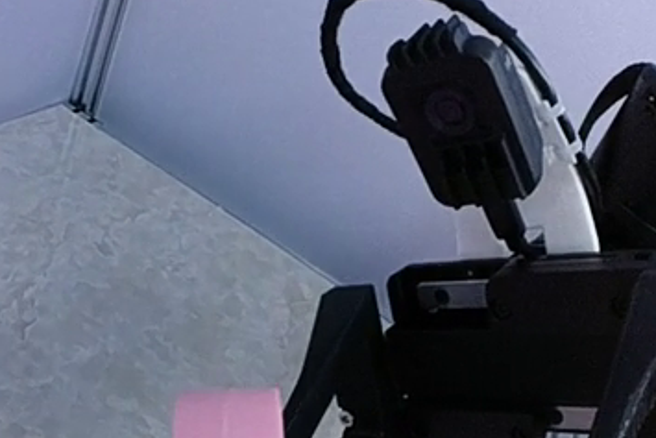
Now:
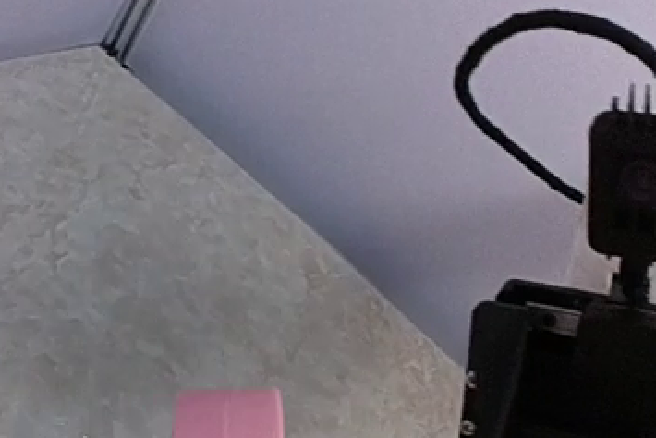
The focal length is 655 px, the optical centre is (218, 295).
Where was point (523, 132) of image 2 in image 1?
hidden
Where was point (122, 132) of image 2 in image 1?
[89, 188]
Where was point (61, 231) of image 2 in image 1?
[29, 299]
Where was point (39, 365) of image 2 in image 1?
[10, 434]
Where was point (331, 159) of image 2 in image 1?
[306, 181]
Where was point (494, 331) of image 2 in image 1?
moved
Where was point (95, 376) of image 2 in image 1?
out of view
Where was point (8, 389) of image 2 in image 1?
out of view
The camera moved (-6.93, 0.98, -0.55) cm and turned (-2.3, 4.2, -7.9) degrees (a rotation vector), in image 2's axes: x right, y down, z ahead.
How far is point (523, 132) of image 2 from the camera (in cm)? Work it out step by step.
Same point in image 1: hidden, so can't triangulate
Depth by eye: about 64.5 cm
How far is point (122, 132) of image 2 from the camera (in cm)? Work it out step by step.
Same point in image 1: (89, 188)
Lens distortion: small
With the camera's turn undone = (89, 188) rotated by (2.3, -4.2, 7.9) degrees = (56, 138)
Parallax in x = 56 - 122 = -66 px
Pixels from centre = 56 - 218 = -162 px
Depth = (focal length * move right - pixels from centre * move ahead) / parallax = (655 * (-6.93) - (-162) * (-0.55)) / (-66) = (-4539.15 - 89.1) / (-66) = -4628.25 / (-66) = 70.1 cm
